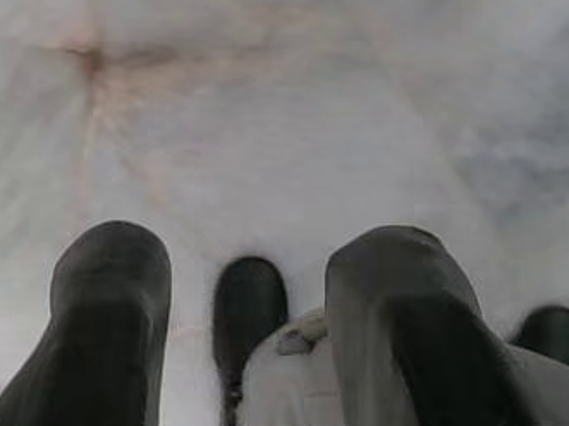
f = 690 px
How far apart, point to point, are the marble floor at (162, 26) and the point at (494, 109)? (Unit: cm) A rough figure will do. approximately 30cm
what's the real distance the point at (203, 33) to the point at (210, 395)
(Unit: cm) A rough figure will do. approximately 32cm
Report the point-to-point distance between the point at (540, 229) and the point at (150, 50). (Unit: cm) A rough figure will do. approximately 38cm
